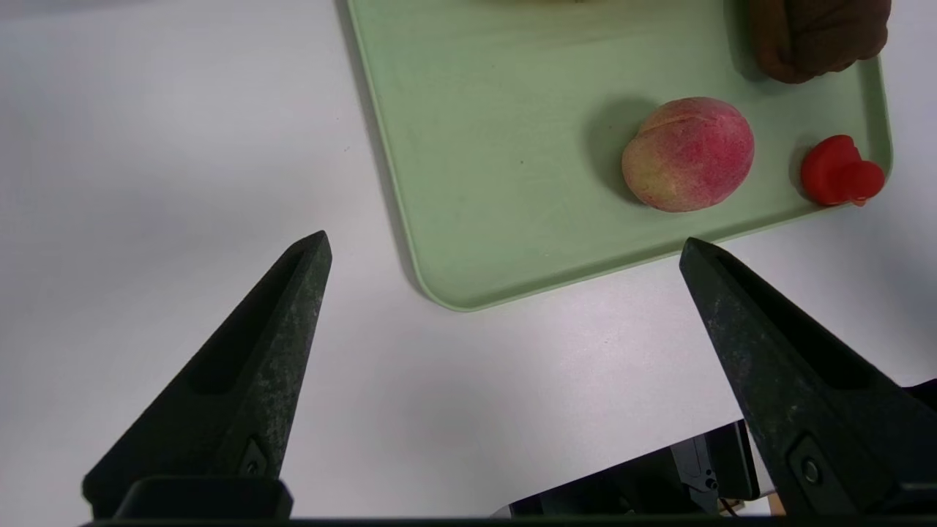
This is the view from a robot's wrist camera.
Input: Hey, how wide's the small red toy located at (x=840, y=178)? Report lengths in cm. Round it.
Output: 5cm
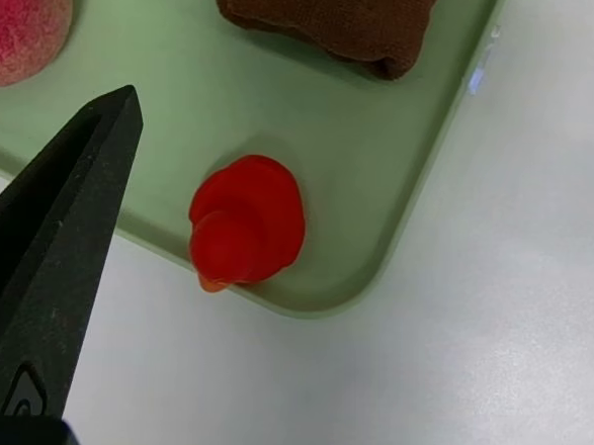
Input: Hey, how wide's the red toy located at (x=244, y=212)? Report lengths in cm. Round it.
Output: 4cm
